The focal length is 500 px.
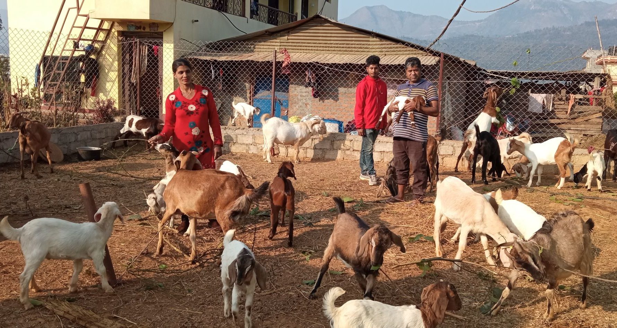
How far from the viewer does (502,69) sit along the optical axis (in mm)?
13227

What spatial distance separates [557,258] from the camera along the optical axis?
4.16m

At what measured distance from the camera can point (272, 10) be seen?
22844 millimetres

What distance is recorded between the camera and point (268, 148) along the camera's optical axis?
39.3 feet

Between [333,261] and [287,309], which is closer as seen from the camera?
[287,309]

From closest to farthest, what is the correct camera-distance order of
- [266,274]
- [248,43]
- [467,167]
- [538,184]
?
[266,274], [538,184], [467,167], [248,43]

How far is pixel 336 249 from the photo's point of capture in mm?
4500

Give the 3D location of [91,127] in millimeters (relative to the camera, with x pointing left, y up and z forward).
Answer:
(5406, 900, 12469)

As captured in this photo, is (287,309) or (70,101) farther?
(70,101)

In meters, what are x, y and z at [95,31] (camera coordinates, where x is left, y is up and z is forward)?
(6.77, 4.19, 15.85)

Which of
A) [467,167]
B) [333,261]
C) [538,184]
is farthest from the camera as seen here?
[467,167]

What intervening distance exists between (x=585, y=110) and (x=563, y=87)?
116 cm

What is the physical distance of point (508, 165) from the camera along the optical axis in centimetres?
1159

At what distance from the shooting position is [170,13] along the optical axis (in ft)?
49.8

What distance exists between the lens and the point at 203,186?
501 centimetres

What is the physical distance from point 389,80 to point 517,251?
38.4ft

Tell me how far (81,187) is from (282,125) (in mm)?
7688

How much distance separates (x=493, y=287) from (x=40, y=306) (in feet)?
13.4

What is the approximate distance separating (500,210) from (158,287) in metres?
3.76

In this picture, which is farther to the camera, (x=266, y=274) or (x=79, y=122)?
(x=79, y=122)

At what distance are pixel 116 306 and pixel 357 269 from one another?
207cm

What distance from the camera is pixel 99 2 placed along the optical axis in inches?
575

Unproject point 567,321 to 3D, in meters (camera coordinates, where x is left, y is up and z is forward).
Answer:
(-2.20, -1.33, 4.24)
